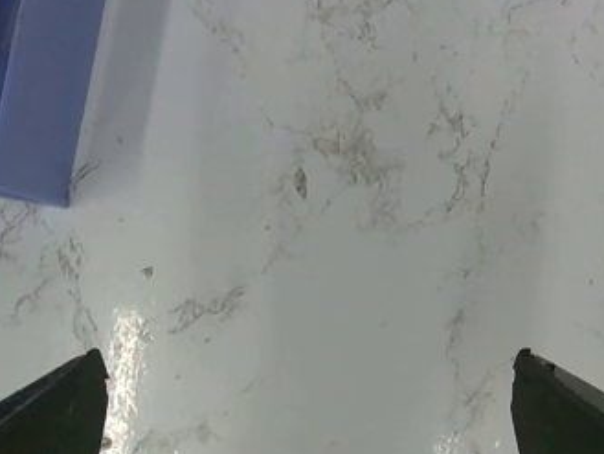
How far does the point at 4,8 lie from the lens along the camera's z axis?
35.0 cm

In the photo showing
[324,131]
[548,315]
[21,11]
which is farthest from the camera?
[324,131]

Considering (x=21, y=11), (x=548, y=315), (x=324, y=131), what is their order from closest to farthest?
(x=21, y=11) < (x=548, y=315) < (x=324, y=131)

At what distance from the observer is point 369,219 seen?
1.046 ft

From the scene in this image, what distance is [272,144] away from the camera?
0.33 meters

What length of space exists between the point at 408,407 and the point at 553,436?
0.19m

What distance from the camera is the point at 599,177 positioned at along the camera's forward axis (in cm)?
30.7

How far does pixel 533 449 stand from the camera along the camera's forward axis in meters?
0.13

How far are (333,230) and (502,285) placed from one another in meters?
0.08

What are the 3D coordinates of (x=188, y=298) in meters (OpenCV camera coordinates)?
(-0.052, 0.033, 0.326)

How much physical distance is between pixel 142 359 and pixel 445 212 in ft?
0.50

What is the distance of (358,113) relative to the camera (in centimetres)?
32.5

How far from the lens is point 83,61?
1.098 feet

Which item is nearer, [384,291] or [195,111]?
[384,291]

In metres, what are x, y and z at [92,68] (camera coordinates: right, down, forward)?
(-0.098, -0.074, 0.345)

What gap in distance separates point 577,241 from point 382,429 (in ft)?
0.38

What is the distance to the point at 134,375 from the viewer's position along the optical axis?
32.6cm

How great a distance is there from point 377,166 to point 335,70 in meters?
0.05

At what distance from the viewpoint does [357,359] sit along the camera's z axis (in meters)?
0.31

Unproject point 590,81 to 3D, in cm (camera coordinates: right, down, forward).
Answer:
(12.5, -6.3, 31.2)

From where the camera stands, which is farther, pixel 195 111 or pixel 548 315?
pixel 195 111

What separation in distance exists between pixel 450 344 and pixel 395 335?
0.079ft
